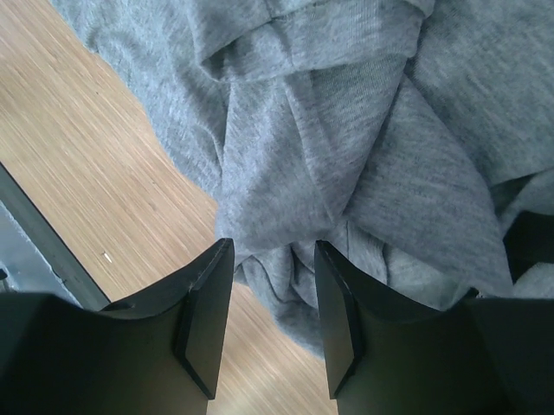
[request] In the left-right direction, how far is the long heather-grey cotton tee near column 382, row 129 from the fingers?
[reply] 1.5 inches to the right
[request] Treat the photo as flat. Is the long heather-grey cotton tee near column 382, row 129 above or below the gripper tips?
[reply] above
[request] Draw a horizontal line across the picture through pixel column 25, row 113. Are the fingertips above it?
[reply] no
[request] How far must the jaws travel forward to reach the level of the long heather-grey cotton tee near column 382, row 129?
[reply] 0.6 inches
